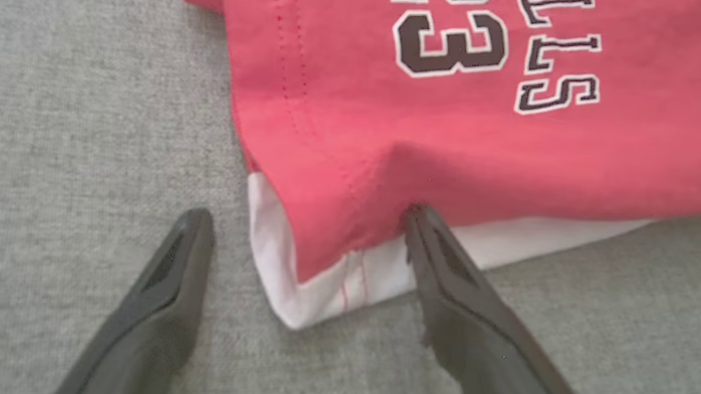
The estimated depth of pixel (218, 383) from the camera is 8.6 centimeters.
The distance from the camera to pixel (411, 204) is 10.5 centimeters.
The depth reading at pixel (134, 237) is 9.1 centimeters.
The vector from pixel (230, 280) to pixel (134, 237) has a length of 2.0 centimeters.
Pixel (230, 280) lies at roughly 9.4 centimeters from the camera.
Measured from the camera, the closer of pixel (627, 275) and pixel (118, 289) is pixel (118, 289).
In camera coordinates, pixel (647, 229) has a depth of 14.7 centimeters.
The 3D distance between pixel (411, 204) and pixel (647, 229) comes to 8.4 centimeters.
